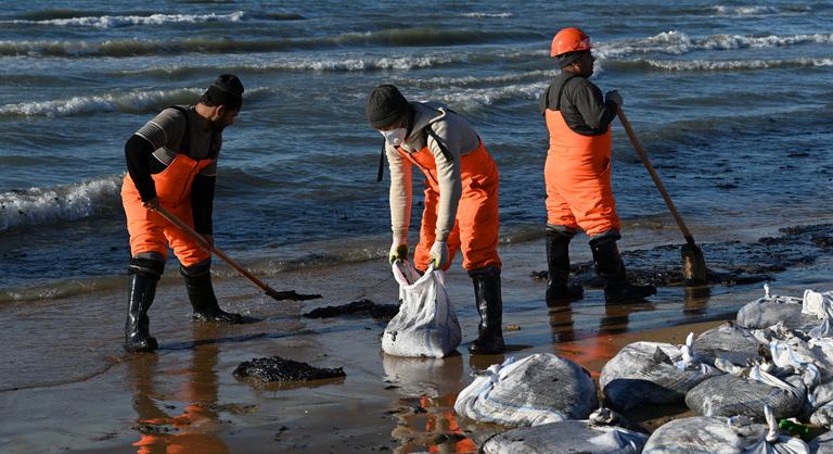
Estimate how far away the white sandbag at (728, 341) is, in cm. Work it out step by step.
Endpoints: (694, 338), (762, 348)
Actual span ~ 32.6 cm
Span in pixels = sqrt((762 - 694)**2 + (348 - 338)**2) = 69 px
Focal length ~ 2560 px
Distance from the camera = focal length * actual span / span in pixels = 2560 * 32.6 / 69 = 1209.5 cm
